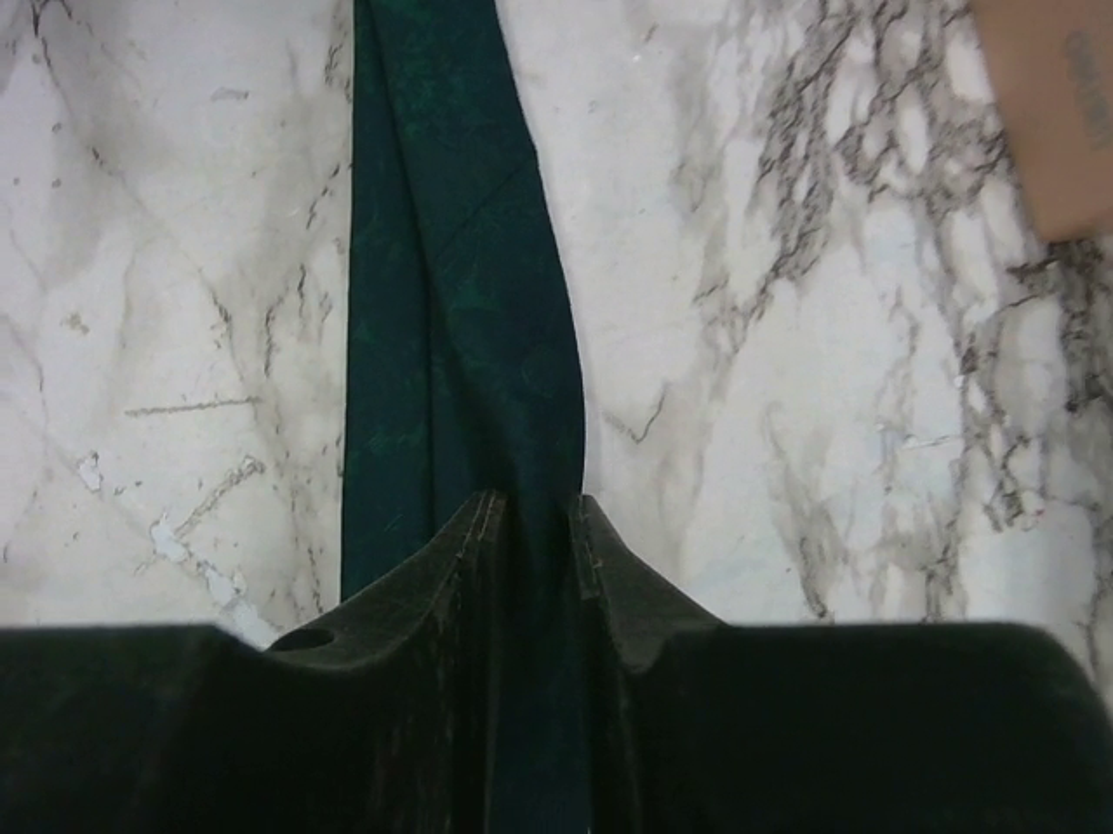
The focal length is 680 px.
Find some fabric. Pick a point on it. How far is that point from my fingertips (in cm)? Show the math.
Where the fingertips would meet: at (535, 511), depth ≈ 14.9 cm
Fabric: at (465, 390), depth ≈ 17.1 cm
Ahead = object depth - fingertip depth = 17.1 - 14.9 = 2.2 cm
Right of the fingertips ≈ -1.8 cm
Down from the fingertips ≈ -2.7 cm
Distance = √(ahead² + right² + down²) = √(2.2² + (-1.8)² + (-2.7)²) = 3.9 cm
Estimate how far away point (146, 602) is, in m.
0.16
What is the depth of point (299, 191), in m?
0.18
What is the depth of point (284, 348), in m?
0.17
